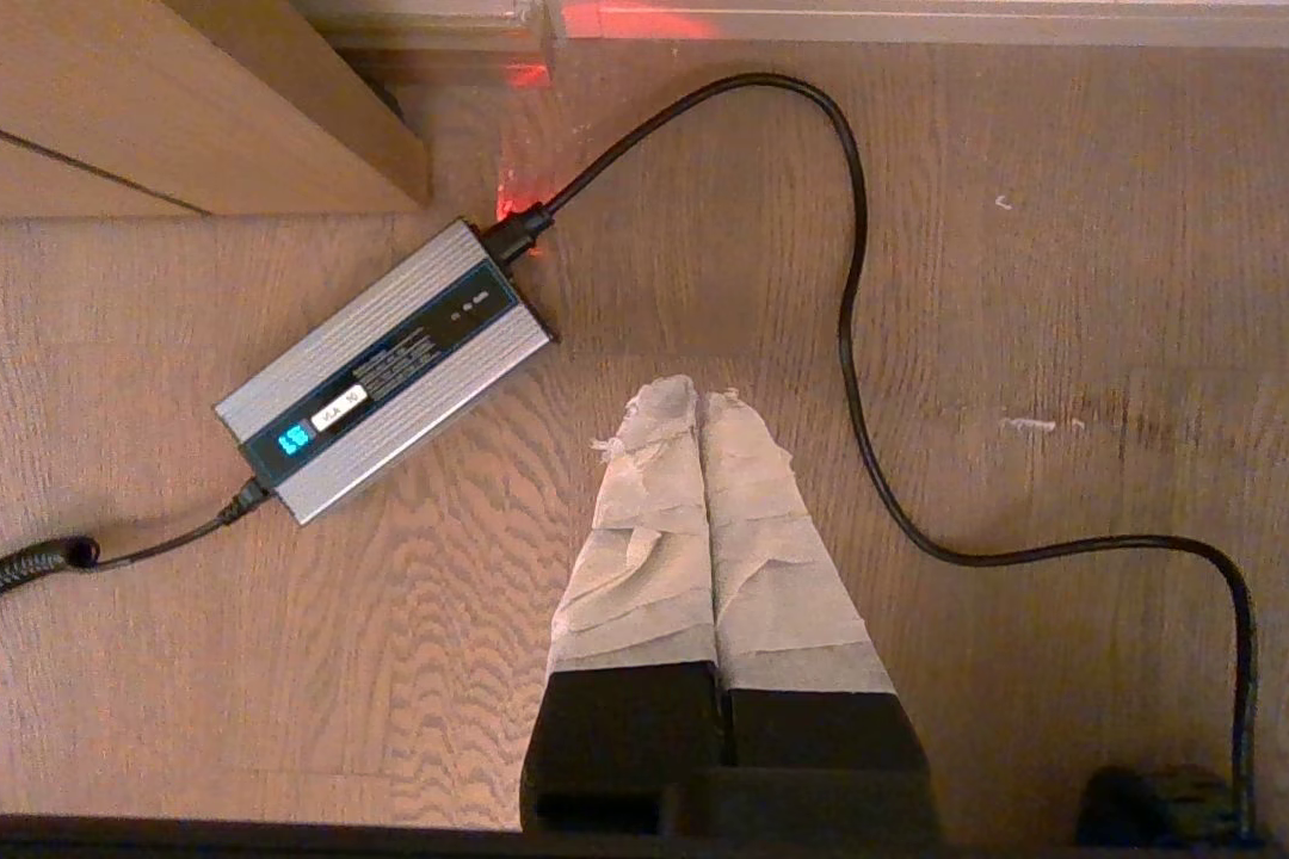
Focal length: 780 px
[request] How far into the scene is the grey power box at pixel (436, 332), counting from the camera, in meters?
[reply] About 0.506 m from the camera.
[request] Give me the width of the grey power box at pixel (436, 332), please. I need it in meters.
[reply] I'd say 0.100 m.
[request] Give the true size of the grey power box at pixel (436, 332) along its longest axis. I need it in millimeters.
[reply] I'd guess 212 mm.
